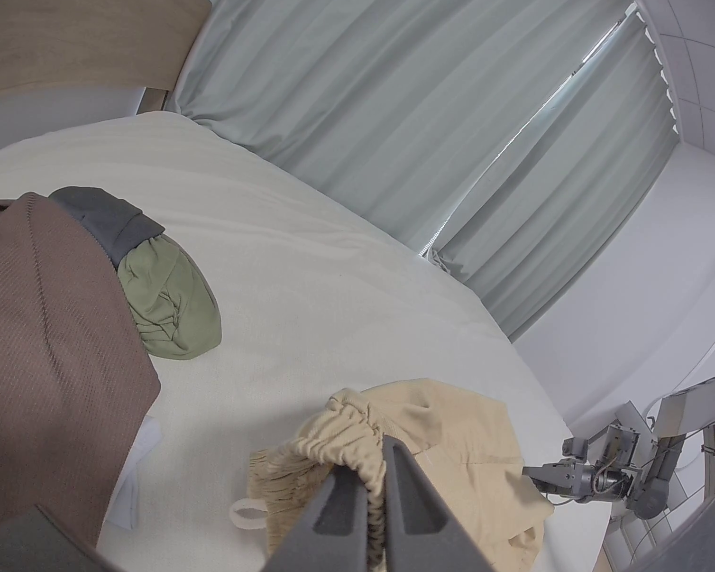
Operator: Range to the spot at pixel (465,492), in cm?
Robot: About 17.7 cm.
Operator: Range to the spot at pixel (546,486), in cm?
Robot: About 23.6 cm.
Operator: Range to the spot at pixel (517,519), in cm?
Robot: About 18.4 cm.
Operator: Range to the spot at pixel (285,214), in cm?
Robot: About 60.3 cm.
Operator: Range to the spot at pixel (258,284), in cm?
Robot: About 34.0 cm.
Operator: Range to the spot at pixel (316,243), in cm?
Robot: About 57.3 cm.
